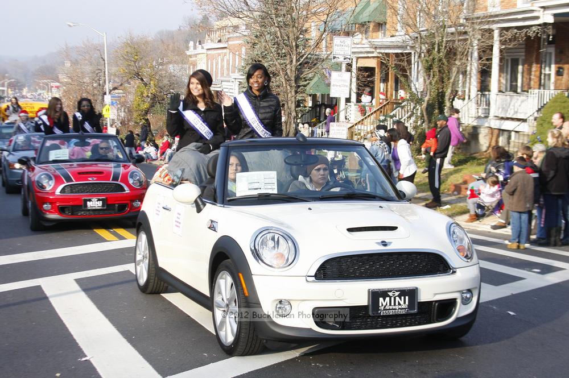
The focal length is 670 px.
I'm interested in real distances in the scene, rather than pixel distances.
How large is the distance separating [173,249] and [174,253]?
0.05 m

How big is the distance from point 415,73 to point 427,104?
5.20 meters

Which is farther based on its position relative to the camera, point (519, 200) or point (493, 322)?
point (519, 200)

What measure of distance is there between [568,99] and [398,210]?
16311mm

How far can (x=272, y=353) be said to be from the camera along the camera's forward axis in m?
5.26

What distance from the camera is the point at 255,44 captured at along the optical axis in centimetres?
2747

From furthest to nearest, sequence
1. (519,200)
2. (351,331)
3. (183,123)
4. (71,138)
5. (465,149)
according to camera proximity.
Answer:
(465,149) → (71,138) → (519,200) → (183,123) → (351,331)

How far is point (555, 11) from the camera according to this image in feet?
68.3

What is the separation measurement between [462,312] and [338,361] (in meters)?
1.01

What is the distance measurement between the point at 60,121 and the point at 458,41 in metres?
13.1

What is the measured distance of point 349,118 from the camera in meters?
33.1

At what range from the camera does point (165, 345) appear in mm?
5574

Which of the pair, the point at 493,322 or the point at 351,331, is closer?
the point at 351,331

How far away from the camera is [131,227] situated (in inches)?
480

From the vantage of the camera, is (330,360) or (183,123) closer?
(330,360)

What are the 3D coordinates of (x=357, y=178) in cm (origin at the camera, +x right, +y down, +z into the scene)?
(67, -10, 622)

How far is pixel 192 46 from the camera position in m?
73.8

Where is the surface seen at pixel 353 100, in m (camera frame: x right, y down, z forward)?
(3.30, -4.27, 32.41)

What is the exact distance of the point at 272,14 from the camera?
21000 millimetres

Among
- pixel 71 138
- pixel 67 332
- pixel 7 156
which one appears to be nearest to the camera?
pixel 67 332

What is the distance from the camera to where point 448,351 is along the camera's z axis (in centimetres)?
534

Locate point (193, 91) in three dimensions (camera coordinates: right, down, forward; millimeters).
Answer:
(-1150, -1225, 8484)

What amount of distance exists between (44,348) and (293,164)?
261cm
